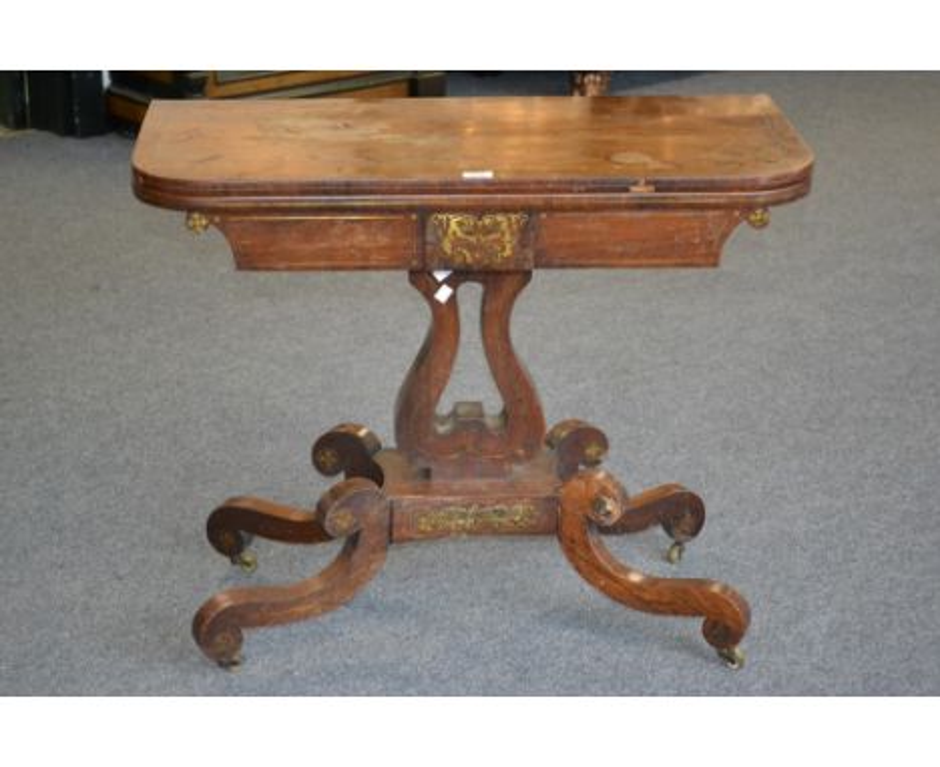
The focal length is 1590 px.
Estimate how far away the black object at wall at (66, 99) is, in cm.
510.5
